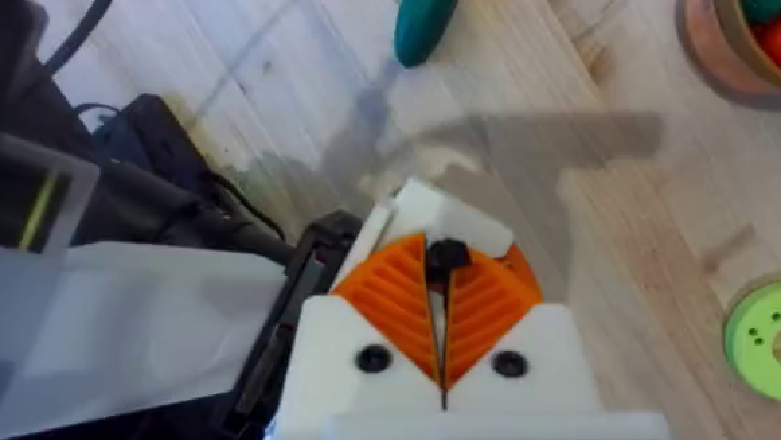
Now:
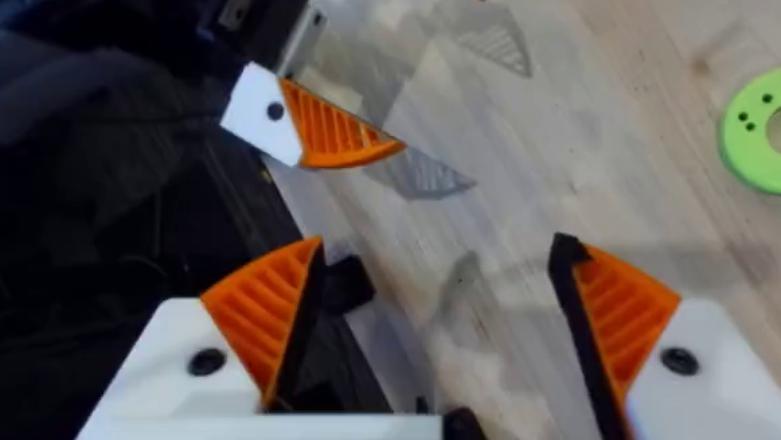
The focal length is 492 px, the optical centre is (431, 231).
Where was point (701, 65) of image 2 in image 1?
[711, 267]
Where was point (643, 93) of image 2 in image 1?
[654, 291]
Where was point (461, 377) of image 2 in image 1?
out of view
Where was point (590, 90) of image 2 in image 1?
[601, 285]
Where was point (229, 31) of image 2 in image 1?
[252, 412]
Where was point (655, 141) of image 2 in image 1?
[664, 337]
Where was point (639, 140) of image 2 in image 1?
[648, 336]
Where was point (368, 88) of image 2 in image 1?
hidden
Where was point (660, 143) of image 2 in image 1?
[669, 339]
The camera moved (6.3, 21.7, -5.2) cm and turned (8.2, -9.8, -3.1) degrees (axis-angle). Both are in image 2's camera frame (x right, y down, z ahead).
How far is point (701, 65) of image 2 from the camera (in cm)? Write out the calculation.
Match in image 1: (711, 267)
Lens distortion: small
With the camera's turn undone = (711, 267) rotated by (-8.2, 9.8, 3.1) degrees = (840, 369)
Disparity in y = 369 - 65 = 304 px
Pixels from centre = 369 - 231 = 138 px
Depth = (focal length × move down - pixels from centre × move ahead) / disparity = (492 × 21.7 - 138 × (-5.2)) / 304 = (10676.4 - (-717.6)) / 304 = 11394 / 304 = 37.5 cm
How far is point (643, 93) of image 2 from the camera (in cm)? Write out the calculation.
Match in image 1: (654, 291)
Lens distortion: small
With the camera's turn undone = (654, 291) rotated by (-8.2, 9.8, 3.1) degrees = (769, 391)
Disparity in y = 391 - 93 = 298 px
Pixels from centre = 391 - 231 = 160 px
Depth = (focal length × move down - pixels from centre × move ahead) / disparity = (492 × 21.7 - 160 × (-5.2)) / 298 = (10676.4 - (-832)) / 298 = 11508.4 / 298 = 38.6 cm
